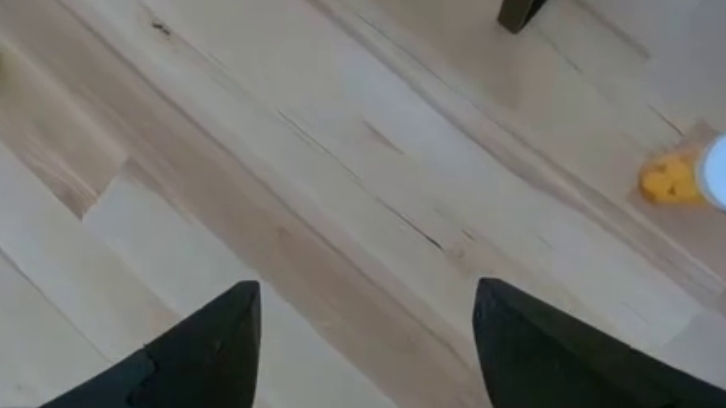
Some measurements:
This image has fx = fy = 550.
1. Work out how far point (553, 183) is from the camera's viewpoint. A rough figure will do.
24cm
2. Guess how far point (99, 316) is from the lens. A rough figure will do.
27cm
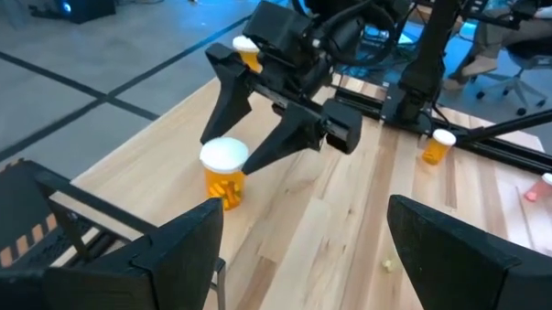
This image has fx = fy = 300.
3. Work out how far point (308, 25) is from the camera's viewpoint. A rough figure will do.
24cm
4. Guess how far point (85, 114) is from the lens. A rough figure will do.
194cm
